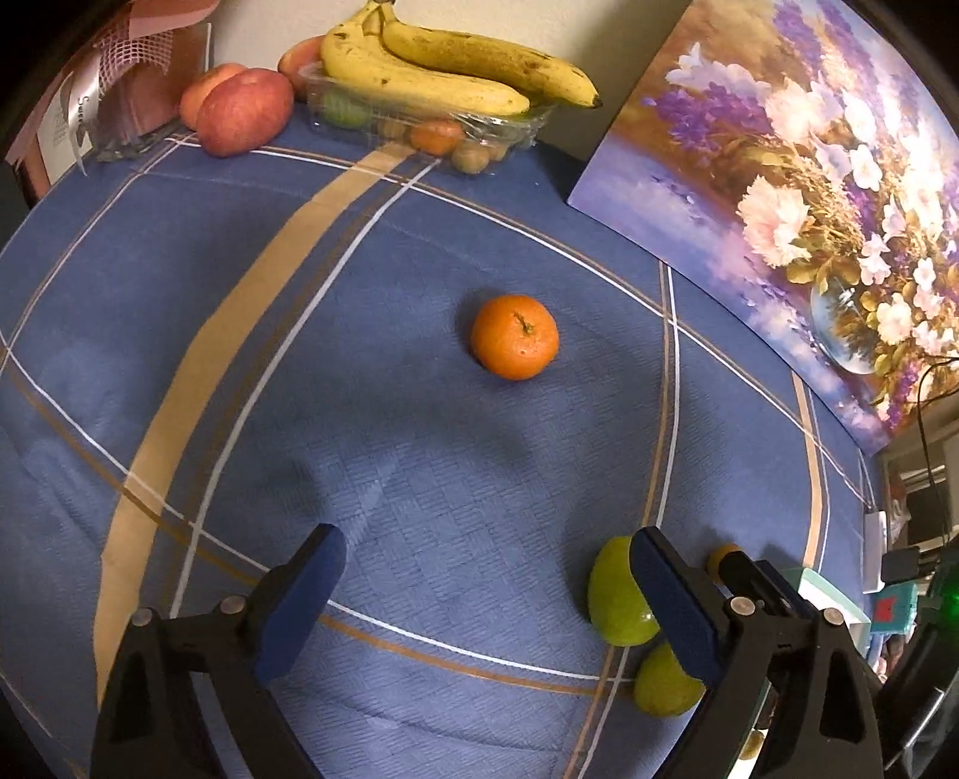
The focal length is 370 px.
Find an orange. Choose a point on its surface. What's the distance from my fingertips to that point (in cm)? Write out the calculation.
Where the fingertips would meet: at (484, 517), depth ≈ 13.1 cm
Orange: at (515, 336), depth ≈ 15.0 cm
Ahead = object depth - fingertip depth = 15.0 - 13.1 = 1.9 cm
Right of the fingertips ≈ 1.3 cm
Down from the fingertips ≈ -7.0 cm
Total distance = sqrt(ahead^2 + right^2 + down^2) = sqrt(1.9^2 + 1.3^2 + (-7.0)^2) = 7.4 cm
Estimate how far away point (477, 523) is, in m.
0.15
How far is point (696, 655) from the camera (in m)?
0.06
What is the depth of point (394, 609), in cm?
12.6
